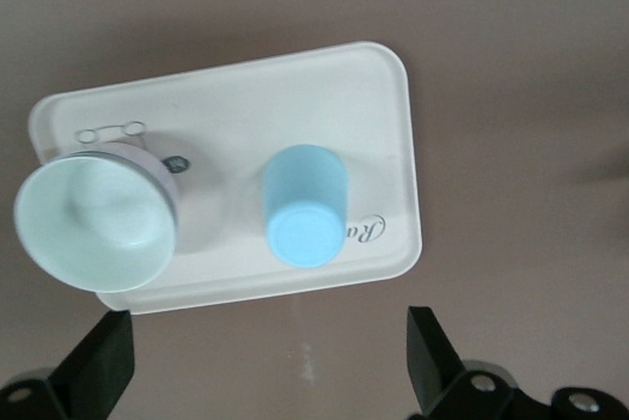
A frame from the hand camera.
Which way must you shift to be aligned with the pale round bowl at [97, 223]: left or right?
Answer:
The answer is left.
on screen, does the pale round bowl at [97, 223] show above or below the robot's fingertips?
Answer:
The pale round bowl at [97, 223] appears above the robot's fingertips in the image.
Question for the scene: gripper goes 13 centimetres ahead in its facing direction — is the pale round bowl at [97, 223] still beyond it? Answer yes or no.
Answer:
yes
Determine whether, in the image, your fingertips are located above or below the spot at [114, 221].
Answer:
In the image, the fingertips are below the spot at [114, 221].
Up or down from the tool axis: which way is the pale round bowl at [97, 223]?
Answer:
The gripper should go down.
